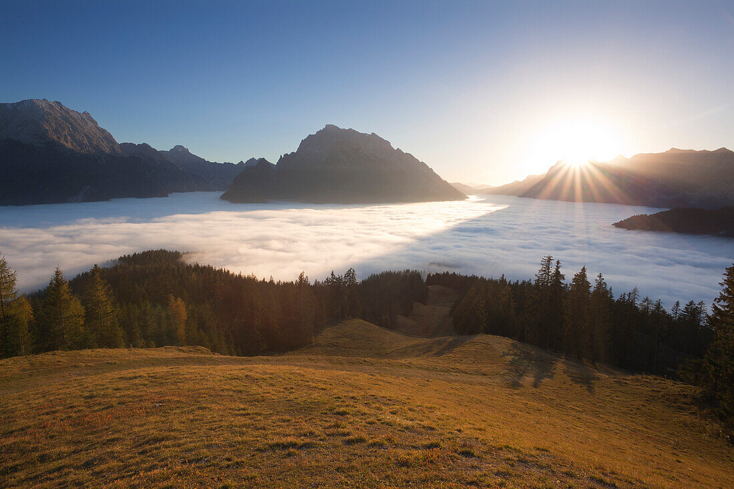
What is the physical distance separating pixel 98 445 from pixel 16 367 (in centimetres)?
2850

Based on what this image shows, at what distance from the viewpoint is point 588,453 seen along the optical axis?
17.5m

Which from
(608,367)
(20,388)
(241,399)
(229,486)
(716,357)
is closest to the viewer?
(229,486)

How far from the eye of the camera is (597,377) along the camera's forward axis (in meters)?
43.4

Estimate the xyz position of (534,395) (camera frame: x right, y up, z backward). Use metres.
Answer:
(20.16, -18.27, -34.12)

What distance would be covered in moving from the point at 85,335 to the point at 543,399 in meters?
72.2

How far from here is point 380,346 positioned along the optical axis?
63.8 meters

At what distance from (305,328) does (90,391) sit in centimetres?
4918

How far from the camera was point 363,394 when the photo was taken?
904 inches

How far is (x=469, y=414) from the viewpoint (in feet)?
72.9

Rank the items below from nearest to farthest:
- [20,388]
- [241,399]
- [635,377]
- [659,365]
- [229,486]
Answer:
[229,486], [241,399], [20,388], [635,377], [659,365]

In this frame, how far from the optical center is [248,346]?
73.8m

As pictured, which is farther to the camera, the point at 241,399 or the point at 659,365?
the point at 659,365

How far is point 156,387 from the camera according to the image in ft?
74.3

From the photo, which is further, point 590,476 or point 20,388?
point 20,388

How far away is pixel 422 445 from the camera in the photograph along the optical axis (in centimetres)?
1460

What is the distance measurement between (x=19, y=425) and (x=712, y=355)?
61.1 metres

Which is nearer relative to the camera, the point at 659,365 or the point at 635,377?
the point at 635,377

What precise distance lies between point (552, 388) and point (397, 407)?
2996 cm

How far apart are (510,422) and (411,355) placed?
109 feet

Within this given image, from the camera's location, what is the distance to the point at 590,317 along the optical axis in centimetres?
5691

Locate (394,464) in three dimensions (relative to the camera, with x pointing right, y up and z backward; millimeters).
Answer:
(1201, -9789, -12578)

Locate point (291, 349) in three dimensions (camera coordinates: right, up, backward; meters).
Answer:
(-17.73, -24.69, -66.25)
